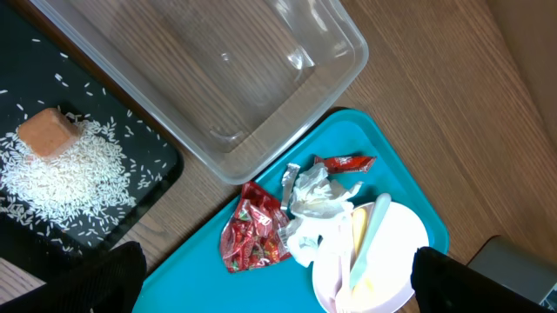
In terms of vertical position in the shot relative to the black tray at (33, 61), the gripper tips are further down.
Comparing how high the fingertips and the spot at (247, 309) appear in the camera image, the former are higher.
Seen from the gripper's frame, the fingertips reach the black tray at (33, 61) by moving 0.24 m left, 0.04 m up and 0.22 m forward.
